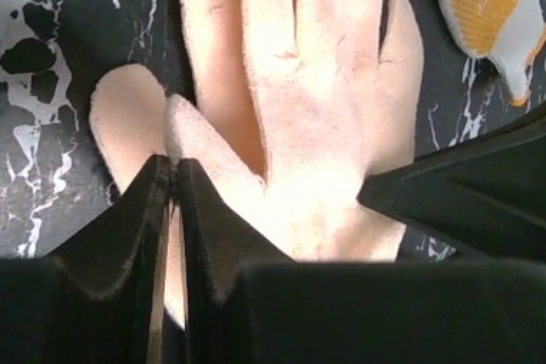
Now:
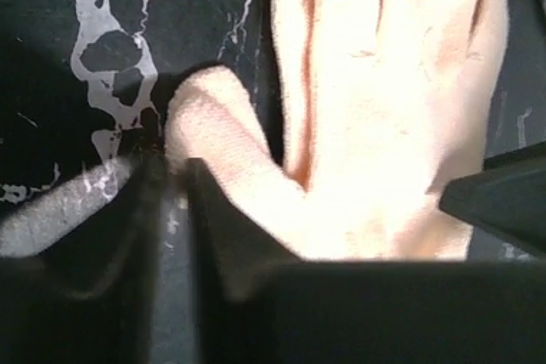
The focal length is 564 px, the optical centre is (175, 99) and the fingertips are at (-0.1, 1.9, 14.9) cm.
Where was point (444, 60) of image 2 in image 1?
[360, 67]
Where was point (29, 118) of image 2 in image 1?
out of view
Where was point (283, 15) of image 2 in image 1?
[192, 21]
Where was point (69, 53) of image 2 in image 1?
out of view
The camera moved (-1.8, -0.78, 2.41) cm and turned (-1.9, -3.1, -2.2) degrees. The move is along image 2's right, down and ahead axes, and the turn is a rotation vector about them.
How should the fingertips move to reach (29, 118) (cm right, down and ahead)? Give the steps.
Same point in image 1: out of view, so can't triangulate
Depth ≈ 13.9 cm
Right of the camera = (x - centre x) · depth / focal length = (29 - 175) · 13.9 / 564 = -3.6 cm
Down from the camera = (y - centre y) · depth / focal length = (118 - 99) · 13.9 / 564 = 0.5 cm
From the fingertips = (right, down, depth) - fingertips = (-3.6, 0.5, 13.9) - (-0.1, 1.9, 14.9) = (-3.5, -1.4, -1.0) cm
Between the fingers? maybe
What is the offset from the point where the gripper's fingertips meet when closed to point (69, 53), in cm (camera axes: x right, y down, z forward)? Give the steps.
Same point in image 1: out of view, so can't triangulate
Depth ≈ 14.0 cm
Right of the camera = (x - centre x) · depth / focal length = (69 - 175) · 14.0 / 564 = -2.6 cm
Down from the camera = (y - centre y) · depth / focal length = (53 - 99) · 14.0 / 564 = -1.1 cm
From the fingertips = (right, down, depth) - fingertips = (-2.6, -1.1, 14.0) - (-0.1, 1.9, 14.9) = (-2.5, -3.0, -0.9) cm
Between the fingers? no
